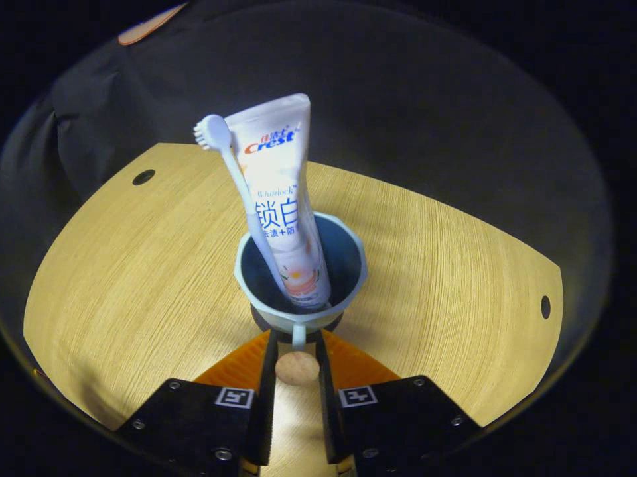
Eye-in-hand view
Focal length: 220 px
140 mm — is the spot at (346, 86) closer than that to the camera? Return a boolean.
False
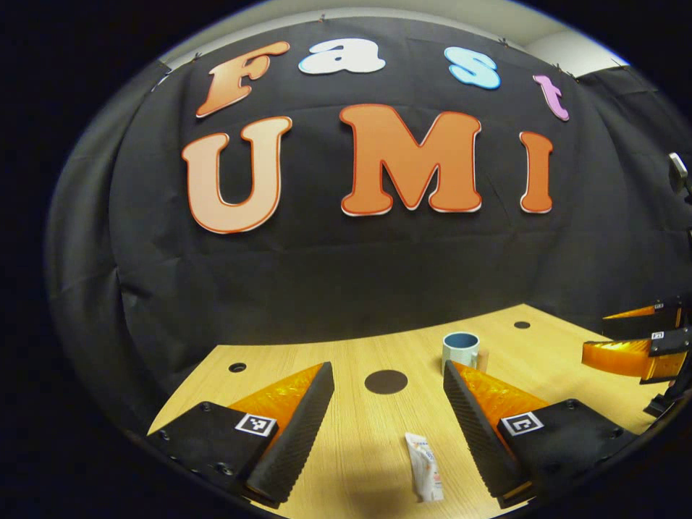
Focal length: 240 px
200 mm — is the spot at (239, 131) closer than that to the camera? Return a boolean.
False
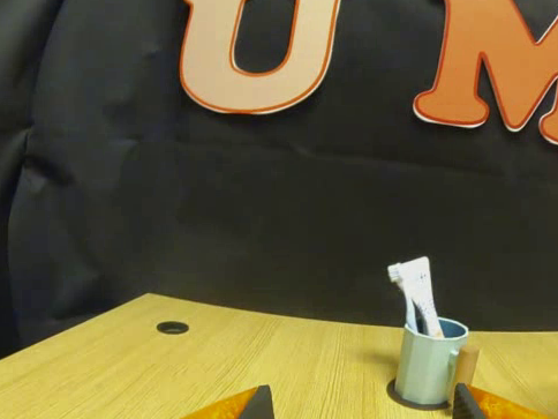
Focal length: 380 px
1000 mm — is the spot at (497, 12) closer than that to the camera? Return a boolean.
True
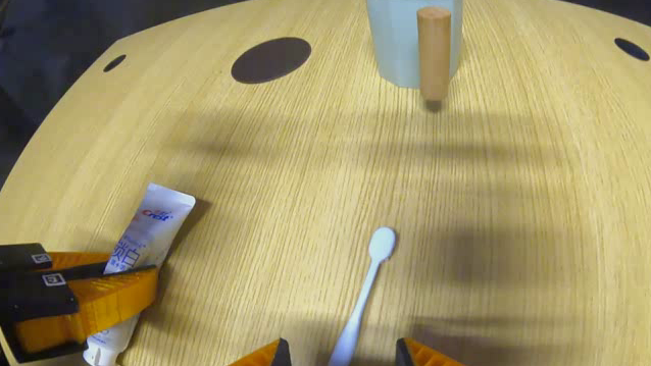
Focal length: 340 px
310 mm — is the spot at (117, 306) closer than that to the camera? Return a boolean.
True
